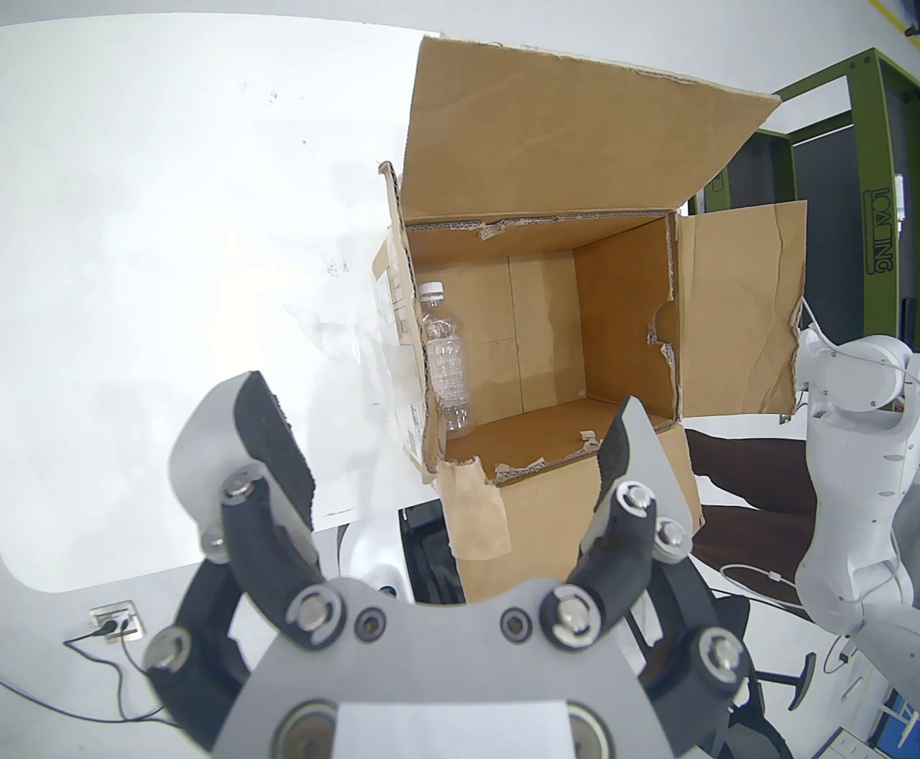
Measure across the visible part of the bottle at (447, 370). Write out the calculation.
Physical span: about 19.2 cm
Edges: (434, 282), (458, 436)
Span in pixels = sqrt((458 - 434)^2 + (436 - 282)^2) = 156 px
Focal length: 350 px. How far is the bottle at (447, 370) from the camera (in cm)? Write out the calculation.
Depth = focal length * physical span / span in pixels = 350 * 19.2 / 156 = 43.1 cm
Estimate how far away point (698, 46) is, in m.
1.314
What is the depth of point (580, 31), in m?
1.120
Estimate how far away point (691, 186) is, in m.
0.317
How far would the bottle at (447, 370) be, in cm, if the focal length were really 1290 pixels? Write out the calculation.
Depth = focal length * physical span / span in pixels = 1290 * 19.2 / 156 = 158.8 cm
